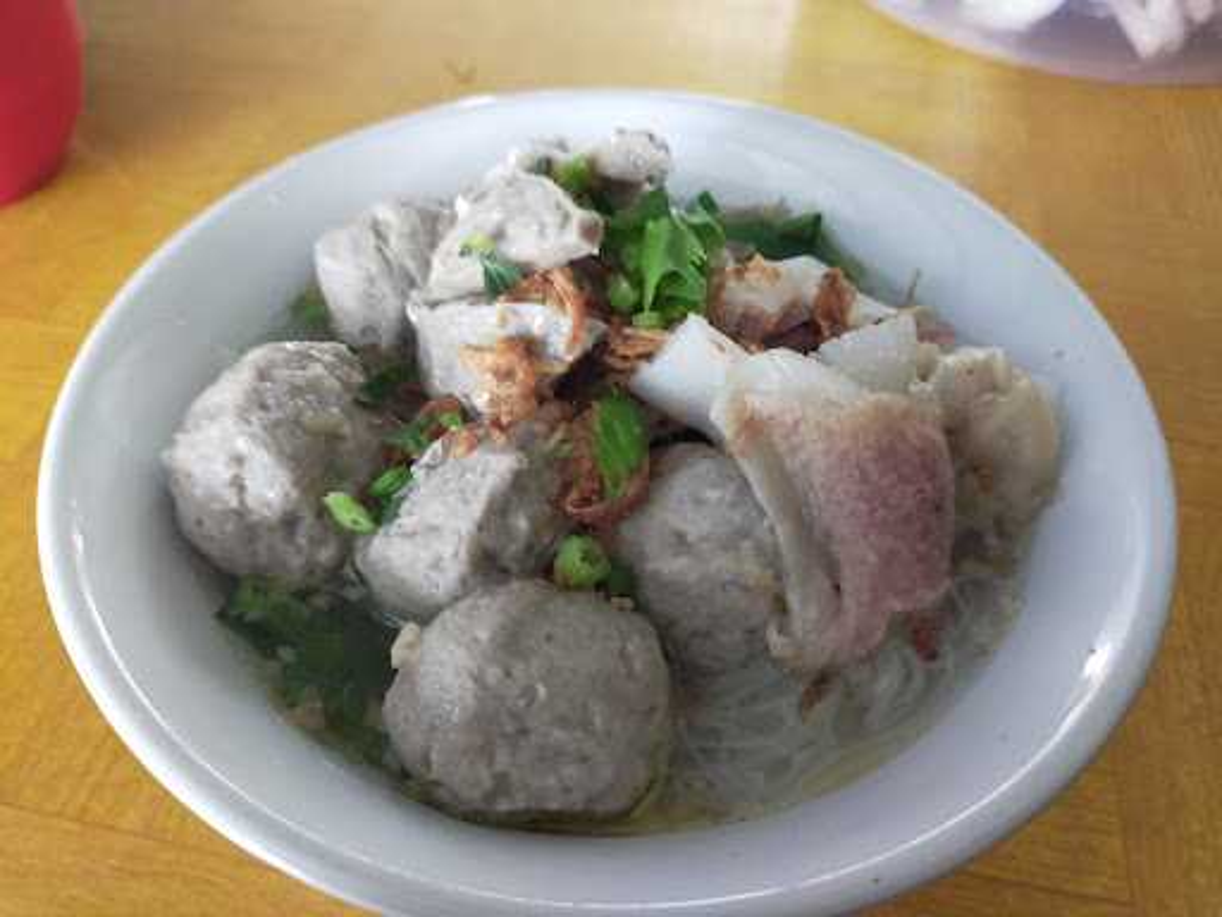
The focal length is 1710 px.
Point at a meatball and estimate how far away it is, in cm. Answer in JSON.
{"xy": [533, 705], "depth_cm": 24.9}
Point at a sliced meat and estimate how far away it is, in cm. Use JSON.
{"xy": [841, 502], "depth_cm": 27.1}
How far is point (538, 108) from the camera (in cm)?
34.0
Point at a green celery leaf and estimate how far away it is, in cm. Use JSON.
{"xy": [619, 442], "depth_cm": 27.6}
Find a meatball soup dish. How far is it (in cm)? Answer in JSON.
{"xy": [609, 495], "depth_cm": 27.5}
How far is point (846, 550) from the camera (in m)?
0.270
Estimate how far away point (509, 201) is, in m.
0.292
